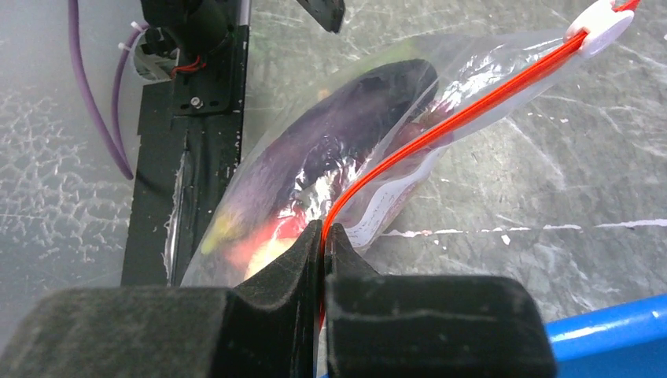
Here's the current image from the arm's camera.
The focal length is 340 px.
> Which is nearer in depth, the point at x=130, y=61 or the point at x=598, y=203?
point at x=598, y=203
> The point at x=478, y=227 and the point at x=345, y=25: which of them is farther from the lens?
point at x=345, y=25
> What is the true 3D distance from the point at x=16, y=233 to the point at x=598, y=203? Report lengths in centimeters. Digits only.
59.7
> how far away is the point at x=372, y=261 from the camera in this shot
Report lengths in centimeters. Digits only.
31.4
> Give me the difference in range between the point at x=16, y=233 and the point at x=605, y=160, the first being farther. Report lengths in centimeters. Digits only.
7.3
